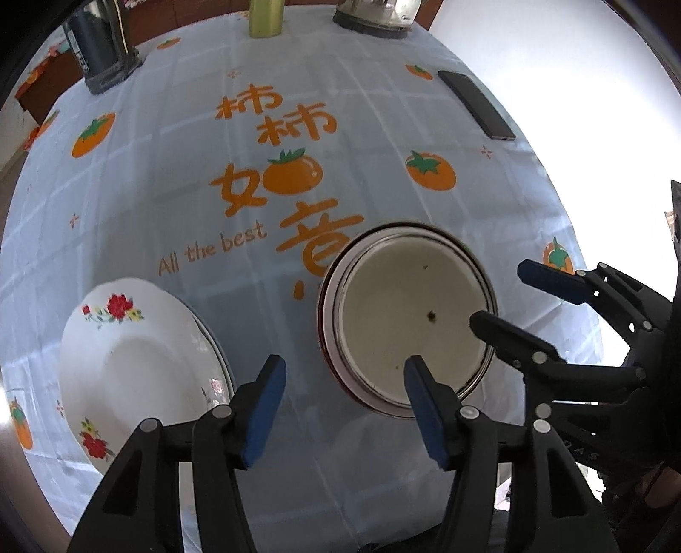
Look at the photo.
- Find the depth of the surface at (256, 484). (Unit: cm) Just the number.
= 16.9
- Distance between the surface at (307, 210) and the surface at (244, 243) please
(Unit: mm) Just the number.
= 62
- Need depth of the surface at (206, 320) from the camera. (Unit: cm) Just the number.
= 18.8
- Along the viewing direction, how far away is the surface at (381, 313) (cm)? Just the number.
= 18.3
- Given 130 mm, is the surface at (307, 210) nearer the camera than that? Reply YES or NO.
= NO
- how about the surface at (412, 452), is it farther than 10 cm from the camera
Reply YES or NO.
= YES
